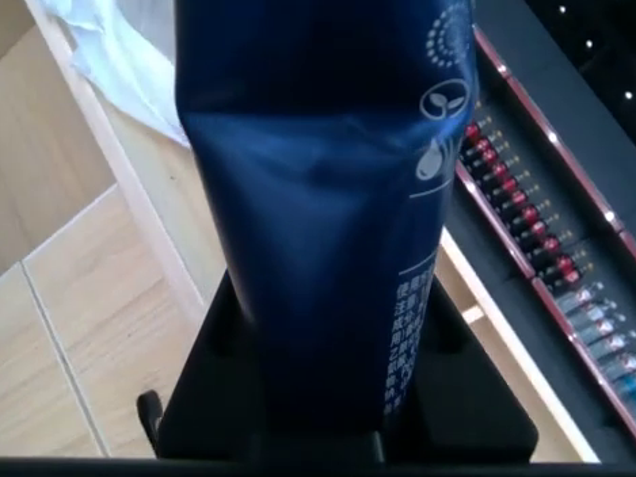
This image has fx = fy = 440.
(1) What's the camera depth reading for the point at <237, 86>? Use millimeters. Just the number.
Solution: 52
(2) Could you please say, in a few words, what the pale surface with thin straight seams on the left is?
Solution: A tiled floor
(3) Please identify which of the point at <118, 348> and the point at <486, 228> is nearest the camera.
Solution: point at <118, 348>
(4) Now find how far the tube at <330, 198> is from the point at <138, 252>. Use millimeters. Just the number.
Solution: 323
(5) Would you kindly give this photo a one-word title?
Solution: Packaging
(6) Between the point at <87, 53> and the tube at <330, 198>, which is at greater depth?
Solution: point at <87, 53>
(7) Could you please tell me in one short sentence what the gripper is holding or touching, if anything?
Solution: The gripper is holding a dark blue squeeze tube.
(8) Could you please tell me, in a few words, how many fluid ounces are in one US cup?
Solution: 8 fluid ounces
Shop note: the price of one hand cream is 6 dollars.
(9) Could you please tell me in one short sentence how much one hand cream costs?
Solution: One hand cream costs 6 dollars.
